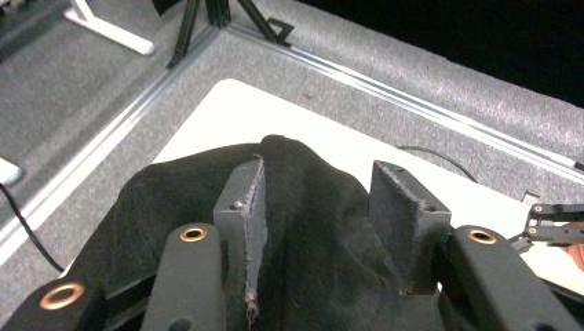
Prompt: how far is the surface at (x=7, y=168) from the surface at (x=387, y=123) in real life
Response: Measured point to point, the surface at (x=387, y=123) and the surface at (x=7, y=168) are 1.44 metres apart.

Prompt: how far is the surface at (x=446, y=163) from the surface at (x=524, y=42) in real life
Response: Measured point to point, the surface at (x=524, y=42) and the surface at (x=446, y=163) are 0.53 metres apart.

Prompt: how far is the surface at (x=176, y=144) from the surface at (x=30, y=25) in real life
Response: Measured point to point, the surface at (x=30, y=25) and the surface at (x=176, y=144) are 1.60 metres apart.

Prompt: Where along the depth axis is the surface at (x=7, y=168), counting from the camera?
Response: Measured from the camera, the surface at (x=7, y=168) is 1.04 metres away.

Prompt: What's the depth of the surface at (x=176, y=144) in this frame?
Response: As far as I can tell, the surface at (x=176, y=144) is 0.43 metres from the camera.

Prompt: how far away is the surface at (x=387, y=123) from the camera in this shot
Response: Looking through the camera, the surface at (x=387, y=123) is about 1.29 metres away.

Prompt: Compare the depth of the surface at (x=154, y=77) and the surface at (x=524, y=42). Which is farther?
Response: When the surface at (x=154, y=77) and the surface at (x=524, y=42) are compared by camera distance, the farther is the surface at (x=154, y=77).

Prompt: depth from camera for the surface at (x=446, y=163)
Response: The surface at (x=446, y=163) is at a depth of 1.22 metres.

